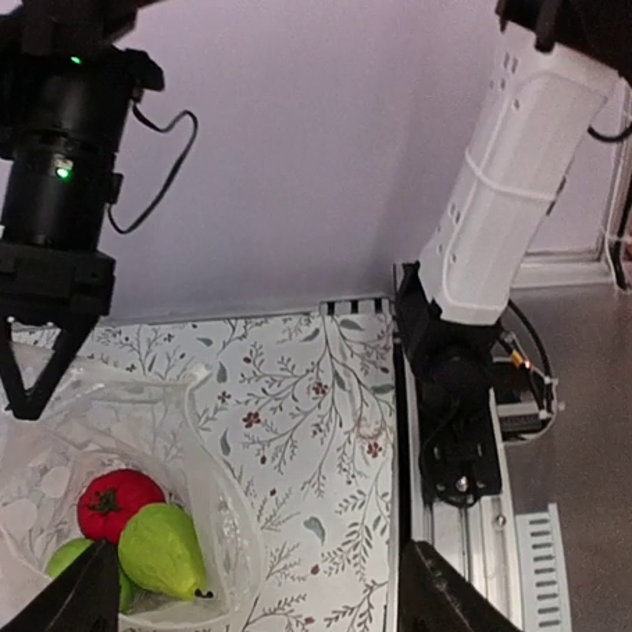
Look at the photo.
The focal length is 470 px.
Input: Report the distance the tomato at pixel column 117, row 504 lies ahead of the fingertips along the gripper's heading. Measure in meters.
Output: Around 0.207 m forward.
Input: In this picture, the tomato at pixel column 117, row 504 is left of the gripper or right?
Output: left
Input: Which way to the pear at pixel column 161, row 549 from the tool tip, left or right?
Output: Left.
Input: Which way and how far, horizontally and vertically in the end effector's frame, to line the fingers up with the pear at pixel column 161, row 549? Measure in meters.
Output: Go 0.070 m left and 0.190 m down.
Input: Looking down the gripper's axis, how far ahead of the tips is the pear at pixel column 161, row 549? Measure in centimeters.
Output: Close to 14.9 cm.
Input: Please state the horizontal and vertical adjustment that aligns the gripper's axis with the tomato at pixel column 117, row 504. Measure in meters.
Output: Shift 0.120 m left and 0.207 m down.
